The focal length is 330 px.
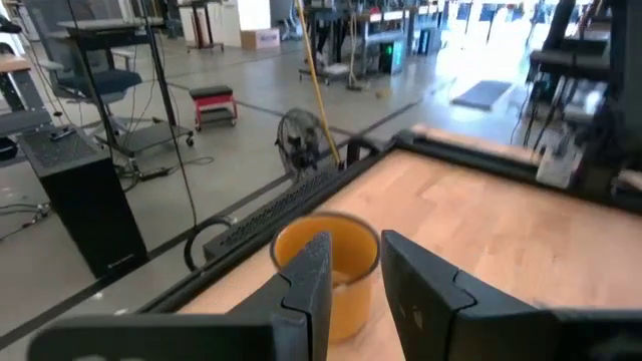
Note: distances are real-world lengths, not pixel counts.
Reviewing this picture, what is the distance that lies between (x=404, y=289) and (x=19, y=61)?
260.1 centimetres

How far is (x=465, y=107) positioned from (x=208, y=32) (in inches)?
198.28

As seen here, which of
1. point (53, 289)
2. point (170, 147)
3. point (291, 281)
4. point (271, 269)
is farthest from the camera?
point (170, 147)

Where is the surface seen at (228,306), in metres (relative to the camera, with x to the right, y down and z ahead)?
(-0.114, 0.147, 0.387)

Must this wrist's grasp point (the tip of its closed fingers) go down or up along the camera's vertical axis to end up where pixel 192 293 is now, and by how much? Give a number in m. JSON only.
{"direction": "down", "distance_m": 0.115}

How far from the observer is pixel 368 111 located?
3611 mm

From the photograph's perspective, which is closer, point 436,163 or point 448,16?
point 436,163

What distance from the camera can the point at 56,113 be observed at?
2.786 m

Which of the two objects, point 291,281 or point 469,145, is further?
point 469,145

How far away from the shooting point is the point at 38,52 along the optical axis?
2654 mm

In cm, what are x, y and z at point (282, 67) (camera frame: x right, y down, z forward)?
(-68.6, -192.7, 539.1)

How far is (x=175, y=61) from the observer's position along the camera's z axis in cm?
553.2

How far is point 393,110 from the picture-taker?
3.623 meters

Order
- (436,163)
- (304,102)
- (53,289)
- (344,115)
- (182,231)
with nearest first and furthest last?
1. (436,163)
2. (53,289)
3. (182,231)
4. (344,115)
5. (304,102)

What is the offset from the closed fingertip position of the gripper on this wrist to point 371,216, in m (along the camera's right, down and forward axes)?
(0.069, 0.035, 0.430)

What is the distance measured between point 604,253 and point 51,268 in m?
2.154

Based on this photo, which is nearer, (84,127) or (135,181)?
(135,181)

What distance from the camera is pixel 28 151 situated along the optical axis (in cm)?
145.5

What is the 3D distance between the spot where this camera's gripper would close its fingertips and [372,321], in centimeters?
29.6

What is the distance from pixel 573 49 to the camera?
3.328 feet

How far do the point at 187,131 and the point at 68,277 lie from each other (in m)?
1.614

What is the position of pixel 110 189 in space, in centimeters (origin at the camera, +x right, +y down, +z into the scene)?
(-95.1, 2.4, 144.0)

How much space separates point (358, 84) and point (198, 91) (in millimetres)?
2238

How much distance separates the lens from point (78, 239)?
4.758ft

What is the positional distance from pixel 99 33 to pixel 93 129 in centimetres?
100.9

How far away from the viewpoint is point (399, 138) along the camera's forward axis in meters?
0.758

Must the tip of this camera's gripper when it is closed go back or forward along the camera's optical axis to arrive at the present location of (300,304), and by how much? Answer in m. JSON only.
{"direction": "back", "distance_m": 0.049}
